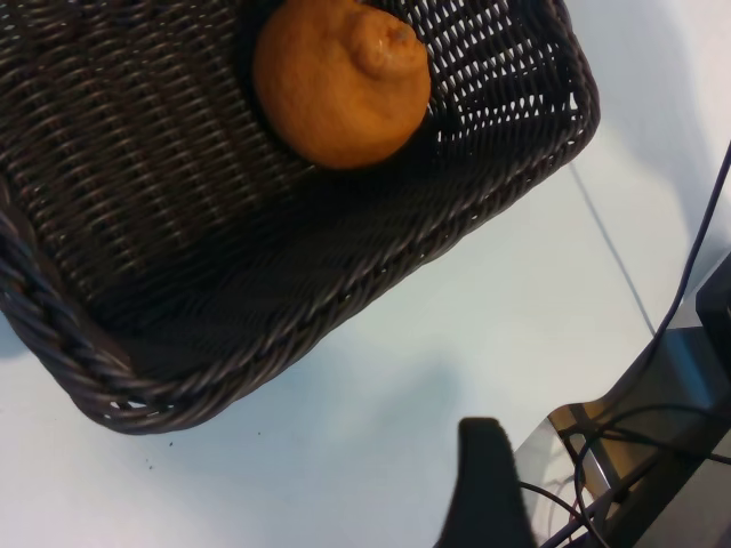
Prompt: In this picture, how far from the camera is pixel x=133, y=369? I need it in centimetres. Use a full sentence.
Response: From the lens, pixel x=133, y=369 is about 13.9 cm away.

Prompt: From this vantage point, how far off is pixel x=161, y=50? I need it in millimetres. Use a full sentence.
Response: From the viewpoint of this photo, pixel x=161, y=50 is 192 mm away.

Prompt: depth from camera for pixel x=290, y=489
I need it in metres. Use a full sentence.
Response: Pixel x=290, y=489 appears at a camera distance of 0.208 m.

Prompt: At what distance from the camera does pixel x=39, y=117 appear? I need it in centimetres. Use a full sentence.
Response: The depth of pixel x=39, y=117 is 17.1 cm.

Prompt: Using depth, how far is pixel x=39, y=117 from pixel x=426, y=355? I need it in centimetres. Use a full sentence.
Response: The actual distance between pixel x=39, y=117 and pixel x=426, y=355 is close to 16.2 cm.

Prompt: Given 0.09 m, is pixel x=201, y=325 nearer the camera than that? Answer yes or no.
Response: No

